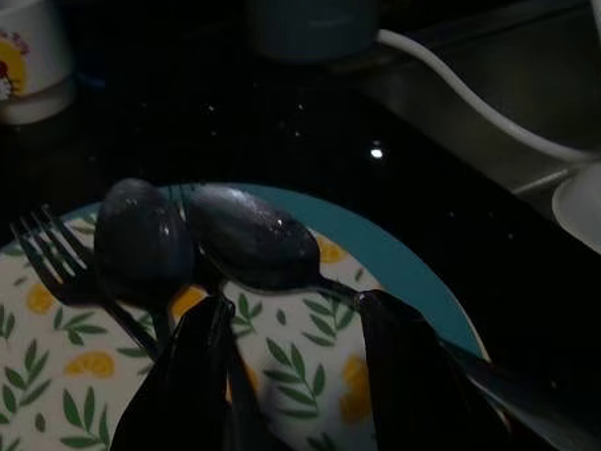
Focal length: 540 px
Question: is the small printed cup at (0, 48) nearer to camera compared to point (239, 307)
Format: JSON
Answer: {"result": false}

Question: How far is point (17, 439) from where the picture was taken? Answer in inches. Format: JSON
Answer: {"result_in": 6.7}

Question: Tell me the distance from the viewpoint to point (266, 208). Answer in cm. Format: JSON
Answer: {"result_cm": 19.5}

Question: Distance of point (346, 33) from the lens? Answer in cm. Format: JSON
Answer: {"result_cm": 40.5}

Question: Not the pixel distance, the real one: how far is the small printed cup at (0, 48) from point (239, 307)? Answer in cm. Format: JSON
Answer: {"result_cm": 26.1}

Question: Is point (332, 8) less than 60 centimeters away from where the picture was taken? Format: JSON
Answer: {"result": true}

